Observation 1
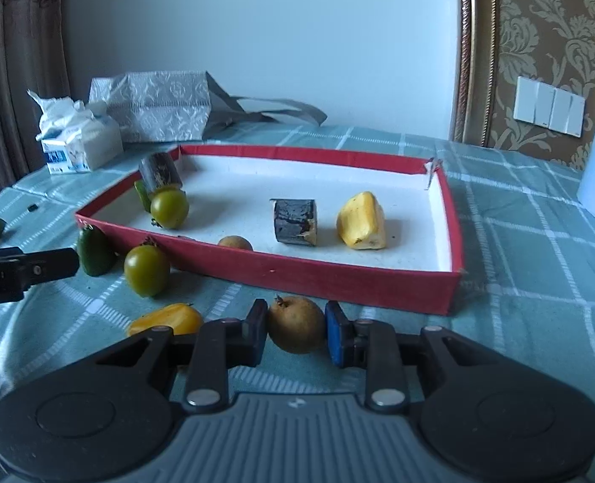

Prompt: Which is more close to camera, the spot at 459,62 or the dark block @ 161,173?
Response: The dark block @ 161,173.

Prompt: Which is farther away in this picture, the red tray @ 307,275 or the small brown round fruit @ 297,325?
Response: The red tray.

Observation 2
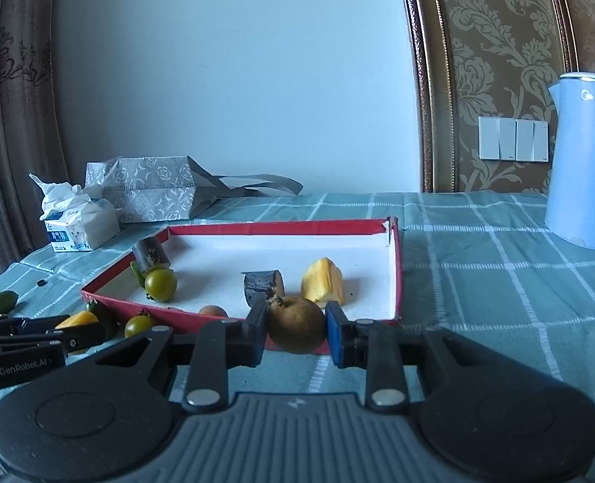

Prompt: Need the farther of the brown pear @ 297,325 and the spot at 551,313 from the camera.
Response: The spot at 551,313.

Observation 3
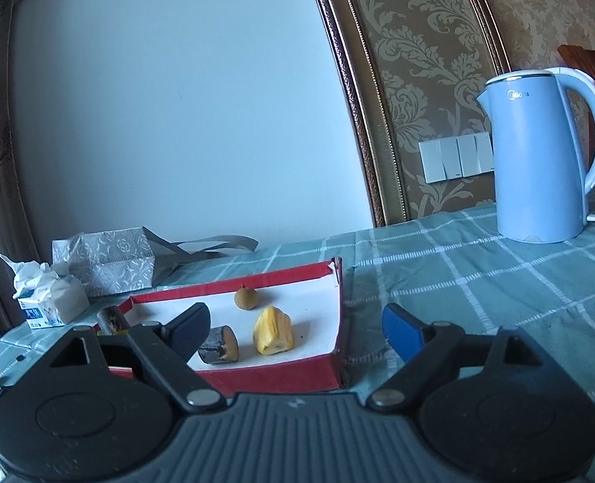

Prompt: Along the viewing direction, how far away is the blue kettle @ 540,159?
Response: 31.4 centimeters.

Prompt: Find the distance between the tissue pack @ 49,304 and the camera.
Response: 43.2 centimeters.

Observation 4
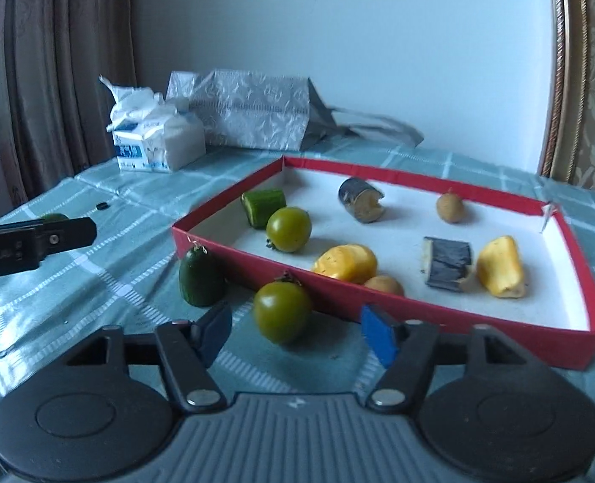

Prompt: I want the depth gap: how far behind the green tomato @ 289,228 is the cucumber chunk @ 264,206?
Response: 3.8 centimeters.

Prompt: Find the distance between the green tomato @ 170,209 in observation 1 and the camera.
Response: 25.6 centimeters.

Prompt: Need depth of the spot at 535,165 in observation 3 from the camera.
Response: 32.0 centimeters.

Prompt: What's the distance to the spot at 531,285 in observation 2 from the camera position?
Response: 25.5 centimeters.

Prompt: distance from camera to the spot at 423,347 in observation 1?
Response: 8.2 centimeters.

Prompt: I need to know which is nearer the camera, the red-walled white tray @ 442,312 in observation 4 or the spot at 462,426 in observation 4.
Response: The spot at 462,426 in observation 4.

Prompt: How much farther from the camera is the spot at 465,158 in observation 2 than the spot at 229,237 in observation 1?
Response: 36.6 centimeters.

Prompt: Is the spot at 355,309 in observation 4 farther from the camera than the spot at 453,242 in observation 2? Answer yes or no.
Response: No.

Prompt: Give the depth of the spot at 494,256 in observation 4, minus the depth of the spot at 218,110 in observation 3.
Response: -53.6 centimeters.

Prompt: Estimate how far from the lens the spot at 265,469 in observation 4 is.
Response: 4.0 centimeters.

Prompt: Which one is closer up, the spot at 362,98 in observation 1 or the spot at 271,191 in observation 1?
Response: The spot at 271,191 in observation 1.

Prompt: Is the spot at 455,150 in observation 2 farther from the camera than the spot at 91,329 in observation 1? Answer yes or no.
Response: Yes.

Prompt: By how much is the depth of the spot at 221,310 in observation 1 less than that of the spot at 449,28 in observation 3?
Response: 33.3 centimeters.

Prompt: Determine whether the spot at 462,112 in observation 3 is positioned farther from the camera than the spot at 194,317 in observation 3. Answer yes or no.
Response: Yes.

